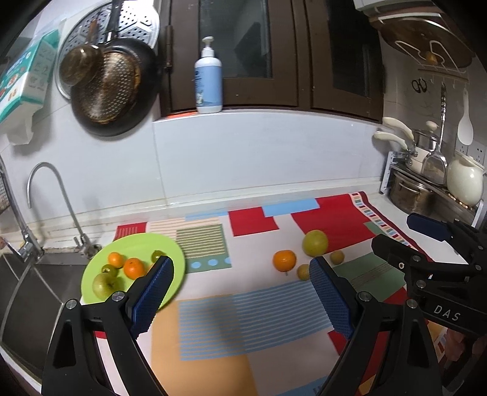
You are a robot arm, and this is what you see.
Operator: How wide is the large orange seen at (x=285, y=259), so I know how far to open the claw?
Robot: ~0.039 metres.
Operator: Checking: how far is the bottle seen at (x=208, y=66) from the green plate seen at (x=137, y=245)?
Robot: ~0.408 metres.
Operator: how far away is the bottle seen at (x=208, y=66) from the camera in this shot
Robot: ~0.307 metres.
